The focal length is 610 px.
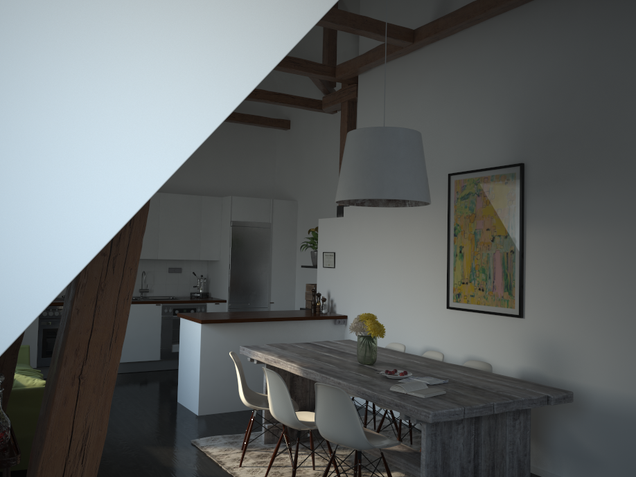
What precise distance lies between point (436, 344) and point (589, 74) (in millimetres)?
2552

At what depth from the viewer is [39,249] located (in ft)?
3.48

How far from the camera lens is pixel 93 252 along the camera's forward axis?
1.11 meters

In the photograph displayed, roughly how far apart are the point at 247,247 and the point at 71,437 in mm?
7048

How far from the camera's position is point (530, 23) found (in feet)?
15.5

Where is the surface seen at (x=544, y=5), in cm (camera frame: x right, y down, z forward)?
(170, -176, 462)

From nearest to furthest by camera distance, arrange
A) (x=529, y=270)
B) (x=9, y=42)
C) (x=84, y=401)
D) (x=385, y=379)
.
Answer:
(x=9, y=42), (x=84, y=401), (x=385, y=379), (x=529, y=270)

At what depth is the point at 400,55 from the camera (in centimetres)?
586

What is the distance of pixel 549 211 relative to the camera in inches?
178

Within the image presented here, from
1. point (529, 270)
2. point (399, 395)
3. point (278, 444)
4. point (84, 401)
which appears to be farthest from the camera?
point (529, 270)

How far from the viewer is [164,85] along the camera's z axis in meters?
1.18

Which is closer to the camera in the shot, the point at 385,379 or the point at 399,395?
the point at 399,395

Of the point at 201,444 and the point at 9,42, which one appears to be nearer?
the point at 9,42

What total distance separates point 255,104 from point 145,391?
4.78 metres

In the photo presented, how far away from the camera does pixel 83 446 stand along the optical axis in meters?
1.61

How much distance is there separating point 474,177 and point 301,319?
238 centimetres

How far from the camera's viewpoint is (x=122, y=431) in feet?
17.3

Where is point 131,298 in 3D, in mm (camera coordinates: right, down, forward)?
(-513, 166, 1684)

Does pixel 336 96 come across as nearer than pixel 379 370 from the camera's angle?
No

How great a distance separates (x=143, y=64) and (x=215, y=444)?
436cm

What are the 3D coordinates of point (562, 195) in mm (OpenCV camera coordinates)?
(1753, -309, 4433)

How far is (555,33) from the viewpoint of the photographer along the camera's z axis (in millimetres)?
4532

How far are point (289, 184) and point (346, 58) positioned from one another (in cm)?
213
